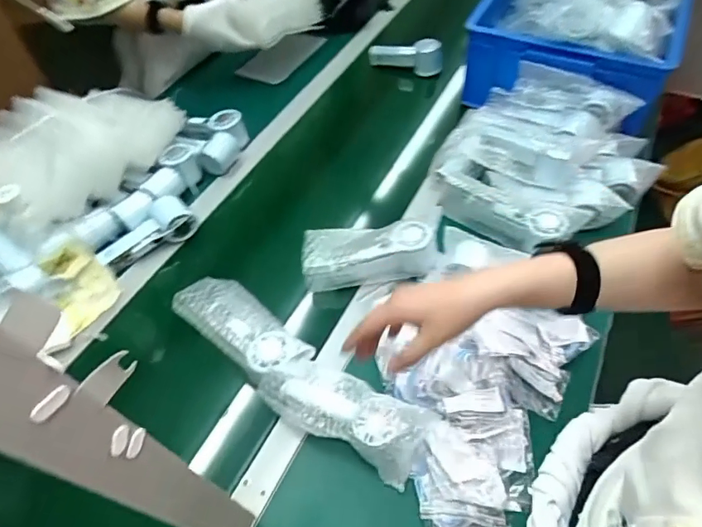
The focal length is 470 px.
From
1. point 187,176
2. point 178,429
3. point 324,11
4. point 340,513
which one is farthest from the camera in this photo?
point 178,429

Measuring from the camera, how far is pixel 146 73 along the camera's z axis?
1005 millimetres

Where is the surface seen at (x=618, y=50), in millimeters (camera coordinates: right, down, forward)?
(420, -333, 719)

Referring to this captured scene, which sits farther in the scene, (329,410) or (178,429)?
(178,429)

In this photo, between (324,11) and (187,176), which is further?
(324,11)

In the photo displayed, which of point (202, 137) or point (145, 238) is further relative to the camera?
point (202, 137)

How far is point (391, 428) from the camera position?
1.680 feet

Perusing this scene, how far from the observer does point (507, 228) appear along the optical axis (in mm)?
707

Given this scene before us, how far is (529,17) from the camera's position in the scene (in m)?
0.828

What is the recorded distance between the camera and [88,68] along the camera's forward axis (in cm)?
140.3

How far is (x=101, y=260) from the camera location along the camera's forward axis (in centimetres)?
74.6

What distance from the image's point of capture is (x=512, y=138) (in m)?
0.741

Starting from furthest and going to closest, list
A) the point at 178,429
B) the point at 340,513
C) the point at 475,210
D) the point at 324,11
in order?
the point at 178,429
the point at 324,11
the point at 475,210
the point at 340,513

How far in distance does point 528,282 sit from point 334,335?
34.4 cm

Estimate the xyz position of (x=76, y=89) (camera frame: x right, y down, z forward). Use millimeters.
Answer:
(-863, -550, 1502)

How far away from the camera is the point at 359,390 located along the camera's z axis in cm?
54.9

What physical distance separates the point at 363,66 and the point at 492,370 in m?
0.707

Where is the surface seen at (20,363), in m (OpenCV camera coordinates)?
(-0.139, 0.042, 0.204)

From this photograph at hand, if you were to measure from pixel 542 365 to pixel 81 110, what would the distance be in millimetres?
820

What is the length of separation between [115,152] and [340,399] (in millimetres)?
558

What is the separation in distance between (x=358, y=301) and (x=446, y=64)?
1.920ft

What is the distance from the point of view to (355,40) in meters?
1.104

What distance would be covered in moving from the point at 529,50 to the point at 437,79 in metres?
0.274
